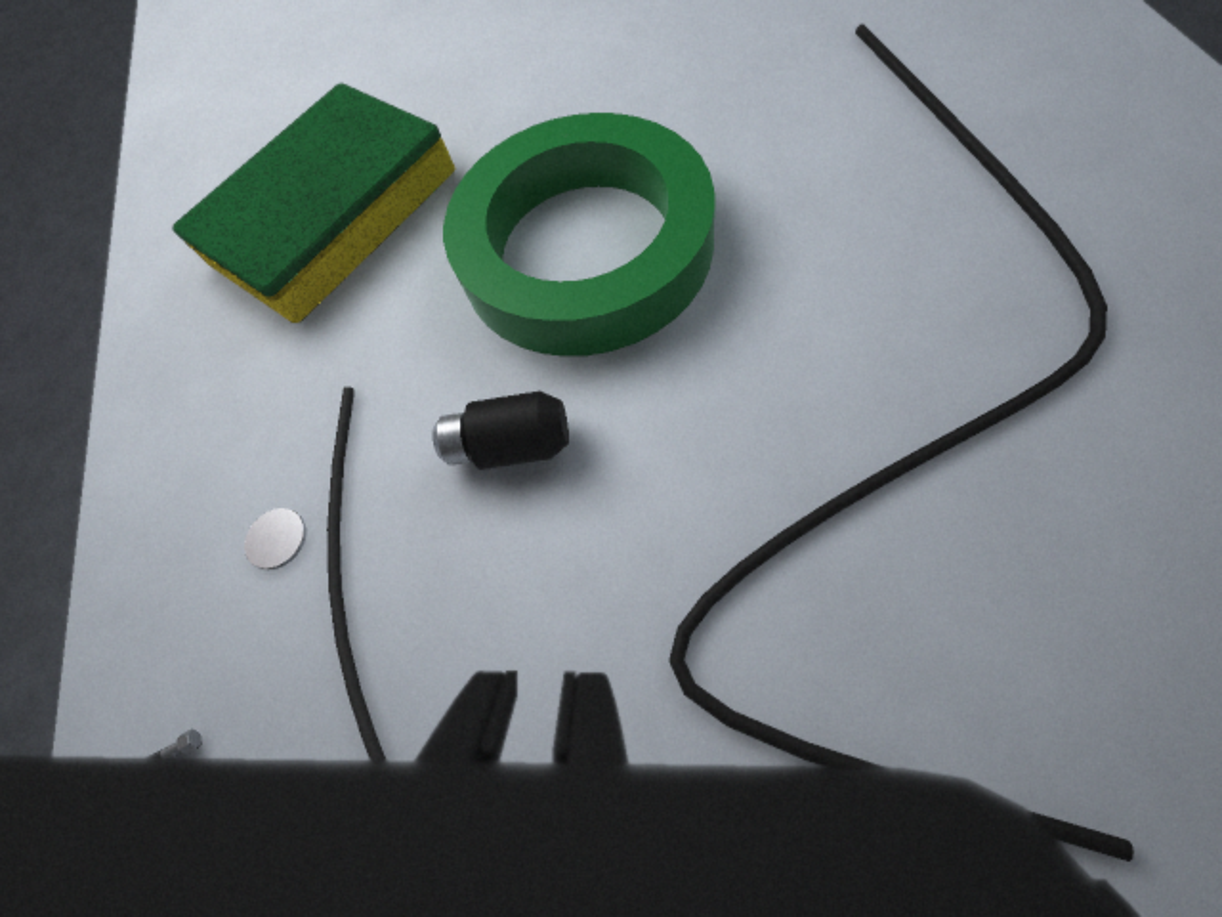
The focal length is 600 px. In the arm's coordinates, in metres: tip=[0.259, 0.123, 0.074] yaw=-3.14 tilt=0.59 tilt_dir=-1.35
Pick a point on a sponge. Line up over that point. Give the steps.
Sponge: at (317, 199)
Spot straight below the gripper: (614, 704)
Error right in the image ≈ -0.132 m
Error up in the image ≈ 0.205 m
Image right, in the arm's axes = (cos(yaw), sin(yaw)) = (cos(-3.14), sin(-3.14)) = (-1.000, -0.002)
Image up, in the arm's axes = (-sin(yaw), cos(yaw)) = (0.002, -1.000)
Move = error right × image right + error up × image up = -0.132 × (-1.000, -0.002) + 0.205 × (0.002, -1.000) = (0.132, -0.205) m
Target = tip + move = (0.259, 0.123) + (0.132, -0.205) = (0.391, -0.082) m
Length of the move = √(0.132² + (-0.205)²) = 0.244 m
Lined up before the move (within 0.02 m)? 0.244 ≥ 0.02, so no
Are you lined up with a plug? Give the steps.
Plug: at (503, 430)
Spot straight below the gripper: (614, 704)
Error right in the image ≈ -0.037 m
Error up in the image ≈ 0.086 m
Image right, in the arm's axes = (cos(yaw), sin(yaw)) = (cos(-3.14), sin(-3.14)) = (-1.000, -0.002)
Image up, in the arm's axes = (-sin(yaw), cos(yaw)) = (0.002, -1.000)
Move = error right × image right + error up × image up = -0.037 × (-1.000, -0.002) + 0.086 × (0.002, -1.000) = (0.037, -0.086) m
Target = tip + move = (0.259, 0.123) + (0.037, -0.086) = (0.296, 0.037) m
Length of the move = √(0.037² + (-0.086)²) = 0.094 m
Lined up (within 0.02 m)? 0.094 ≥ 0.02, so no
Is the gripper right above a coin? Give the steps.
Coin: at (275, 539)
Spot straight below the gripper: (614, 704)
Error right in the image ≈ -0.129 m
Error up in the image ≈ 0.056 m
Image right, in the arm's axes = (cos(yaw), sin(yaw)) = (cos(-3.14), sin(-3.14)) = (-1.000, -0.002)
Image up, in the arm's axes = (-sin(yaw), cos(yaw)) = (0.002, -1.000)
Move = error right × image right + error up × image up = -0.129 × (-1.000, -0.002) + 0.056 × (0.002, -1.000) = (0.129, -0.056) m
Target = tip + move = (0.259, 0.123) + (0.129, -0.056) = (0.388, 0.067) m
Length of the move = √(0.129² + (-0.056)²) = 0.141 m
Lined up (within 0.02 m)? 0.141 ≥ 0.02, so no
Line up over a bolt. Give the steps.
Bolt: at (180, 746)
Spot straight below the gripper: (614, 704)
Error right in the image ≈ -0.141 m
Error up in the image ≈ -0.014 m
Image right, in the arm's axes = (cos(yaw), sin(yaw)) = (cos(-3.14), sin(-3.14)) = (-1.000, -0.002)
Image up, in the arm's axes = (-sin(yaw), cos(yaw)) = (0.002, -1.000)
Move = error right × image right + error up × image up = -0.141 × (-1.000, -0.002) + (-0.014) × (0.002, -1.000) = (0.141, 0.014) m
Target = tip + move = (0.259, 0.123) + (0.141, 0.014) = (0.400, 0.137) m
Length of the move = √(0.141² + 0.014²) = 0.142 m
Lined up before the move (within 0.02 m)? 0.142 ≥ 0.02, so no
